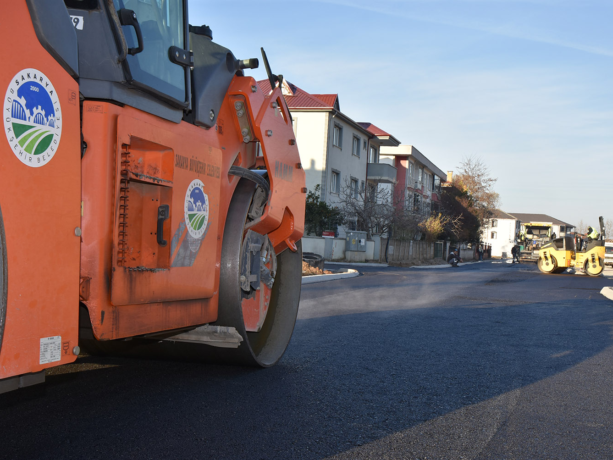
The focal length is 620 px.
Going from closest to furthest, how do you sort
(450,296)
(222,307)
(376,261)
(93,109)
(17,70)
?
1. (17,70)
2. (93,109)
3. (222,307)
4. (450,296)
5. (376,261)

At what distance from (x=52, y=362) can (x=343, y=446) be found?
1.60 meters

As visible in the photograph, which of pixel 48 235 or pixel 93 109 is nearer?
pixel 48 235

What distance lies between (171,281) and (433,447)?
166cm

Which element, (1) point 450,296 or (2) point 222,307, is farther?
(1) point 450,296

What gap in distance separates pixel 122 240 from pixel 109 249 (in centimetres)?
11

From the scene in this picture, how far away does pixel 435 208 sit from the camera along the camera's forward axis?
58.8 metres

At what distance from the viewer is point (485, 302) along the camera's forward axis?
480 inches

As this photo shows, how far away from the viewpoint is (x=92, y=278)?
107 inches

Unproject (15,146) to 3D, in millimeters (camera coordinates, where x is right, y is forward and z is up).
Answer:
(-997, 2142, 286)

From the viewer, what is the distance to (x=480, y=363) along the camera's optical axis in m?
5.69

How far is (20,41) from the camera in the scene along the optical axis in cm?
221

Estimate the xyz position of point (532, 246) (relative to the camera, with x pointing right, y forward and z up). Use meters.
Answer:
(18.20, 49.41, -1.29)

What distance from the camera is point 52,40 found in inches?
93.3

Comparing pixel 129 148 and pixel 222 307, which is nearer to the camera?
pixel 129 148

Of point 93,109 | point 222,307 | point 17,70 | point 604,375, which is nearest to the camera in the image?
point 17,70

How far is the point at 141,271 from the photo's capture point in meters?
3.02

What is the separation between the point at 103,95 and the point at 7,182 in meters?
0.83

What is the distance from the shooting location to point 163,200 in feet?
10.5

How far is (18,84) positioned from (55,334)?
0.93m

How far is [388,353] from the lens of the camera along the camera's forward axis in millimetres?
6046

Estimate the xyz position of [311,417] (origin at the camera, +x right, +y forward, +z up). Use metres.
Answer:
(0.03, 3.75, -1.14)

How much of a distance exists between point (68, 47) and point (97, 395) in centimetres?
235
